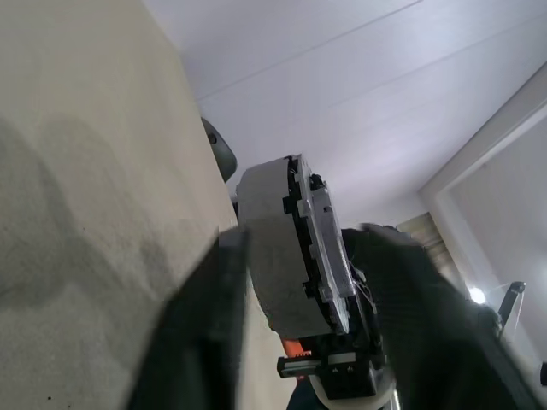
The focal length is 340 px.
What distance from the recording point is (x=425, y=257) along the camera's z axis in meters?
0.079

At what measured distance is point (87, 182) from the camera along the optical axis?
23.8 centimetres

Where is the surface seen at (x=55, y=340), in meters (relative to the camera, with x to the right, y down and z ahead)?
(-0.105, 0.065, 0.156)

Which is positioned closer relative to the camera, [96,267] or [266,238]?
[266,238]

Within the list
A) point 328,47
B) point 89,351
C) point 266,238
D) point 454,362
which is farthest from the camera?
point 328,47

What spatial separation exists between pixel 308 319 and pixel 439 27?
1.056 meters

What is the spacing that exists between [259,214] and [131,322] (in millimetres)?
157

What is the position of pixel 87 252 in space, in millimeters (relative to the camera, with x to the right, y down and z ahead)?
(-117, 29, 207)

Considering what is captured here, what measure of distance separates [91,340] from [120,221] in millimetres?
103

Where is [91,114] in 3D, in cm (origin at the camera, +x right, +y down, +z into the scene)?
(-15.4, -7.7, 27.7)

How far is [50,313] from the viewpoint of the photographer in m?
0.160

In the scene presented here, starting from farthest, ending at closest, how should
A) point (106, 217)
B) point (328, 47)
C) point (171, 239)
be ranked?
point (328, 47) → point (171, 239) → point (106, 217)

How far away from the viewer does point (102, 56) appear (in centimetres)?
35.2

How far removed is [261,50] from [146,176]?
627 mm

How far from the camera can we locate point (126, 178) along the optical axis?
0.297m

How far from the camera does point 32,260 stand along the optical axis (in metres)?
0.162

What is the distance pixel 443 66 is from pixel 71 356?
48.39 inches

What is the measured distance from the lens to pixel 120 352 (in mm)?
201

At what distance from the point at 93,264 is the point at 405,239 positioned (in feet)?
0.639

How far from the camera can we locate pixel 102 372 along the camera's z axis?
178 mm

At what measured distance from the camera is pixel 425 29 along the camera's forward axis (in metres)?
0.905

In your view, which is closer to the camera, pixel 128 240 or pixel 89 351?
pixel 89 351

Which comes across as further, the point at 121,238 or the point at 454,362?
the point at 121,238
